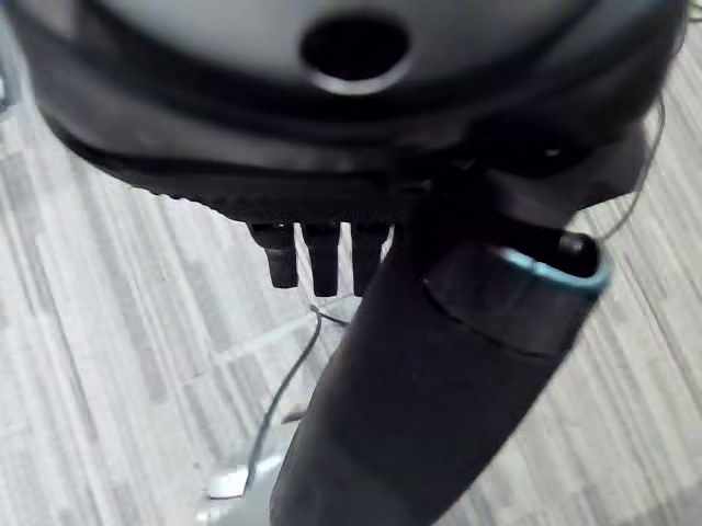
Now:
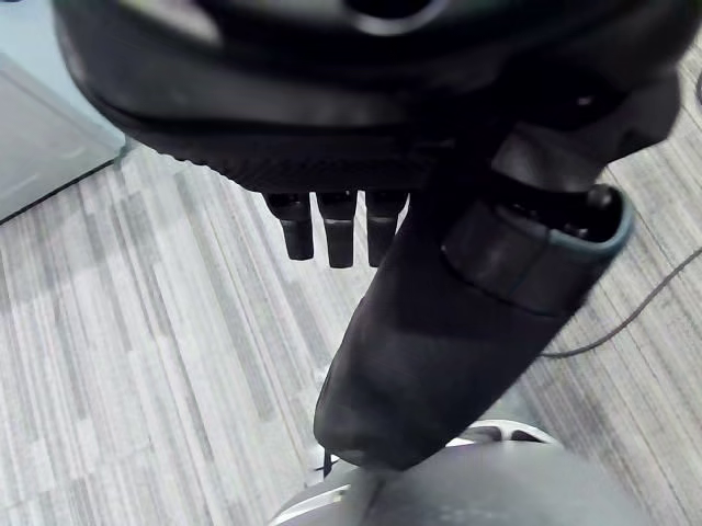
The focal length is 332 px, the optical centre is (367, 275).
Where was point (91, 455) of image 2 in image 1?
out of view
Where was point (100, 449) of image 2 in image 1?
out of view
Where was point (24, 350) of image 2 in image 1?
out of view
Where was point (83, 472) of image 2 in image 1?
out of view
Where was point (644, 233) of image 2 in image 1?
hidden
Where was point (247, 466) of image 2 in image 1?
[135, 448]
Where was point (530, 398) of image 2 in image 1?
hidden
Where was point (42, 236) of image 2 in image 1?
out of view
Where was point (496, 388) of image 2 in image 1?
on the gripper
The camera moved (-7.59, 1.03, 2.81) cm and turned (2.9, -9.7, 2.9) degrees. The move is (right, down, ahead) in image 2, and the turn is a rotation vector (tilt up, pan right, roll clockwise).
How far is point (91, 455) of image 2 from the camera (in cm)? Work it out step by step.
Match in image 1: out of view, so can't triangulate
Depth ≈ 70.7 cm
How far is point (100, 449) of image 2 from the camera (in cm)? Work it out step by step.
Match in image 1: out of view, so can't triangulate
Depth ≈ 70.5 cm
